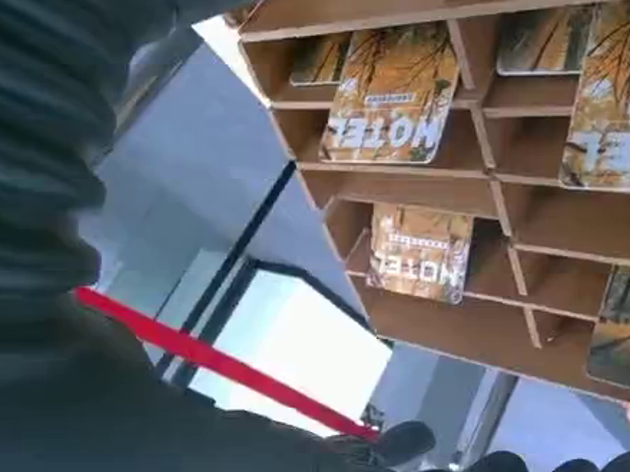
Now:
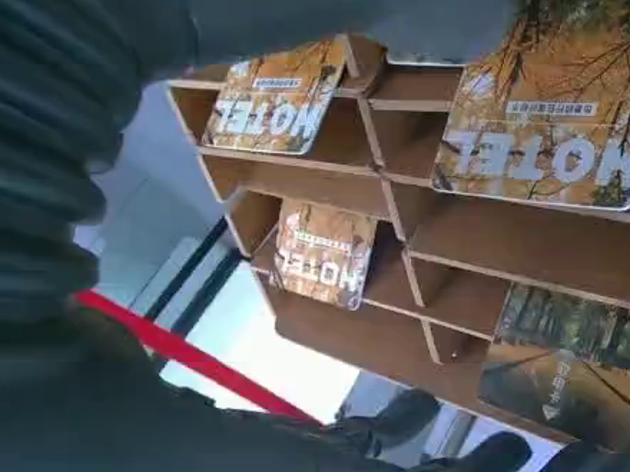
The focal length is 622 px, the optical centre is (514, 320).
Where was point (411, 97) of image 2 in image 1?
[526, 104]
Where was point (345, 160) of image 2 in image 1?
[454, 166]
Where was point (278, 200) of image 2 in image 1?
[370, 206]
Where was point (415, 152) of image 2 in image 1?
[519, 153]
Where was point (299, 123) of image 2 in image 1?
[420, 135]
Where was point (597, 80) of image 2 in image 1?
out of view
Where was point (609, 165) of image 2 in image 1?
out of view
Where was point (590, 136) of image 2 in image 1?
out of view
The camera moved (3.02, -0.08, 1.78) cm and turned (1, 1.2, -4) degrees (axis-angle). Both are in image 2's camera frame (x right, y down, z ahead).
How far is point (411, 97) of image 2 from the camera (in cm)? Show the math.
Match in image 1: (526, 104)
Lens distortion: small
With the camera's turn undone = (526, 104) rotated by (-1, -1.2, 4) degrees = (528, 117)
Parallax in x = 528 − 411 = 117 px
Pixels from centre = 528 − 514 = 14 px
Depth = (focal length × move right − pixels from centre × move ahead) ÷ parallax = (622 × 3.02 − 14 × 1.78) ÷ 117 = (1878.44 − 24.92) ÷ 117 = 1853.52 ÷ 117 = 15.8 cm
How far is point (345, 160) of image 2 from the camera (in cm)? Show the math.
Match in image 1: (454, 166)
Lens distortion: small
With the camera's turn undone = (454, 166) rotated by (-1, -1.2, 4) degrees = (452, 173)
Parallax in x = 452 − 345 = 107 px
Pixels from centre = 452 − 514 = -62 px
Depth = (focal length × move right − pixels from centre × move ahead) ÷ parallax = (622 × 3.02 − (-62) × 1.78) ÷ 107 = (1878.44 − (-110.36)) ÷ 107 = 1988.8 ÷ 107 = 18.6 cm
